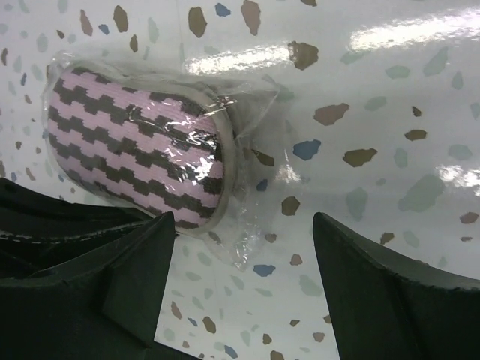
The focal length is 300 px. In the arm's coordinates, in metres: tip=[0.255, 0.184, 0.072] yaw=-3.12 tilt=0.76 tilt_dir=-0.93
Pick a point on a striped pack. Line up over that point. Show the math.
Striped pack: pixel (155, 150)
Going straight down, the gripper lands at: (288, 188)
Error right in the image ≈ -0.058 m
Error up in the image ≈ 0.030 m
Image right, in the arm's axes = (cos(yaw), sin(yaw)) = (cos(-3.12), sin(-3.12)) = (-1.000, -0.022)
Image up, in the arm's axes = (-sin(yaw), cos(yaw)) = (0.022, -1.000)
Move = error right * image right + error up * image up = -0.058 * (-1.000, -0.022) + 0.030 * (0.022, -1.000) = (0.059, -0.029) m
New position = tip + move = (0.255, 0.184) + (0.059, -0.029) = (0.314, 0.155) m
Length of the move = sqrt(0.059^2 + (-0.029)^2) = 0.066 m
Already lined up (within 0.02 m)? 0.066 >= 0.02, so no
